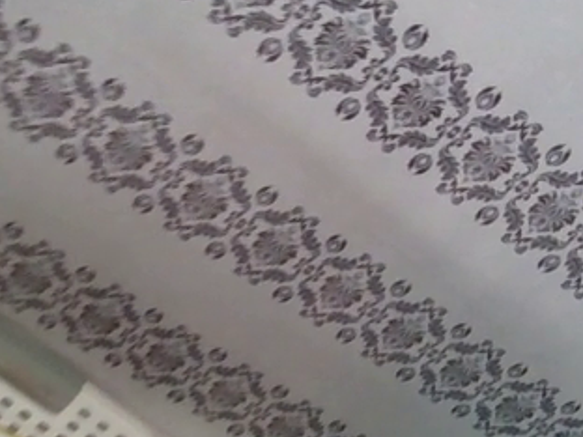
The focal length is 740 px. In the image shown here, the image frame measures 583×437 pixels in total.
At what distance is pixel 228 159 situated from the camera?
0.467 m

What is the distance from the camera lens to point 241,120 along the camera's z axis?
0.454 m

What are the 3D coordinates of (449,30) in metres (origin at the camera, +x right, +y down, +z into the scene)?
(0.087, -0.105, 0.427)

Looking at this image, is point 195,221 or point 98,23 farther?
point 195,221

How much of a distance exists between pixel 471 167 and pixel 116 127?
22.3cm

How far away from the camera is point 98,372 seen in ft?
1.851

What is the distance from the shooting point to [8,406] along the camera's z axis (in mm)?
466

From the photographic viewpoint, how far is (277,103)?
44.8 cm

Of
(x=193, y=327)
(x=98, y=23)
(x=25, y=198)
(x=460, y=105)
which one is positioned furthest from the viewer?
(x=193, y=327)

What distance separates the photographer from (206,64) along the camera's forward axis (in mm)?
434

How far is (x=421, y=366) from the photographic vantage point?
56.3cm

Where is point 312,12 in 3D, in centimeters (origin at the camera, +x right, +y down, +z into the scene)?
(1.1, -11.5, 41.9)

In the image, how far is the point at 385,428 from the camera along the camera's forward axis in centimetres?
59.8

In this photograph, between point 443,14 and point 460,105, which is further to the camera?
point 460,105

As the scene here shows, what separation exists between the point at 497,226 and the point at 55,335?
32.8 cm

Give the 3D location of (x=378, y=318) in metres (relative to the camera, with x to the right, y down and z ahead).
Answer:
(0.061, 0.072, 0.538)

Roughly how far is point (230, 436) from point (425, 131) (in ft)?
0.993

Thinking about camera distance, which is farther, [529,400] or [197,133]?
[529,400]

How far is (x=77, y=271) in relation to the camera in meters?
0.513

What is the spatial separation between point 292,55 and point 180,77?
6.8 centimetres

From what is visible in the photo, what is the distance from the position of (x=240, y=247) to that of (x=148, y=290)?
0.253 ft

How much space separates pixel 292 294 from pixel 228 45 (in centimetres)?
18.6

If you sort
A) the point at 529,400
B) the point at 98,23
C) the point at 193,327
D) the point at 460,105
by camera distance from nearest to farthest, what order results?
the point at 98,23, the point at 460,105, the point at 193,327, the point at 529,400
